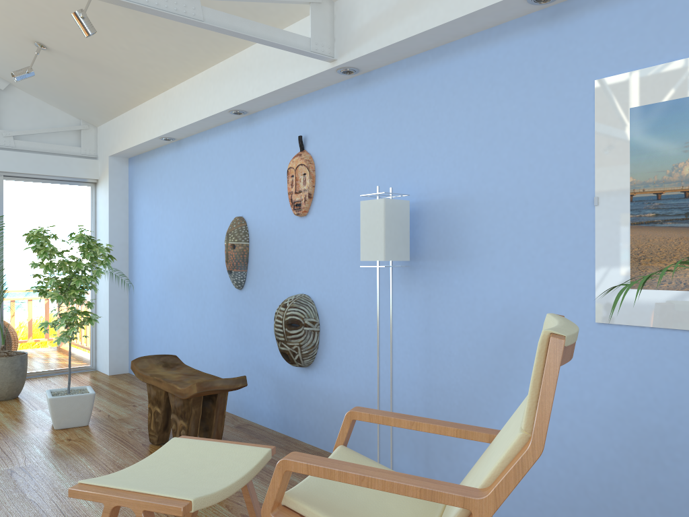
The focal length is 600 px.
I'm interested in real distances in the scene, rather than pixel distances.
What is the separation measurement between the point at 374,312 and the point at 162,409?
148cm

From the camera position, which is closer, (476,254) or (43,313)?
(476,254)

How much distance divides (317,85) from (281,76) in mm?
236

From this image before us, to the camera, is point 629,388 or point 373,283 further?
point 373,283

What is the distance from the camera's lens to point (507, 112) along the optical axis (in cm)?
262

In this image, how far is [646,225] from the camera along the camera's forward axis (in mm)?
2159

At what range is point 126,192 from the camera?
6.11 m

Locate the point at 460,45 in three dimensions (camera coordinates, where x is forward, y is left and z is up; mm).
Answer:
(2823, -549, 1007)

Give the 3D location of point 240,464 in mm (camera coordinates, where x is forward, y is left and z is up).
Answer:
(2204, 384, -759)

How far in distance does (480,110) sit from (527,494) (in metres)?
1.70

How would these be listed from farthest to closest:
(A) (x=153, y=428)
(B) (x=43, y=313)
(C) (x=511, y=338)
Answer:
(B) (x=43, y=313), (A) (x=153, y=428), (C) (x=511, y=338)

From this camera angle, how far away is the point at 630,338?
2214 millimetres

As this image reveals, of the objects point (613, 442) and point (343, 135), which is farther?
point (343, 135)

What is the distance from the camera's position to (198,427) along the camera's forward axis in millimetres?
3443

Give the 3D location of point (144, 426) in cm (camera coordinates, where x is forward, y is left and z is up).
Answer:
(415, 139, -117)

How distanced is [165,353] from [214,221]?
58.4 inches

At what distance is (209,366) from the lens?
4761mm

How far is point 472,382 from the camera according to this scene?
109 inches

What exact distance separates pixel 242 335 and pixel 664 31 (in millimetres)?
3238

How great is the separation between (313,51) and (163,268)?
9.84 feet

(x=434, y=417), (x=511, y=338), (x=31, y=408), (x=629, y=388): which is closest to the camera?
(x=629, y=388)

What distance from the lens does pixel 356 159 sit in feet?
11.1

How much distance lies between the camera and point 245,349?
4.34 metres
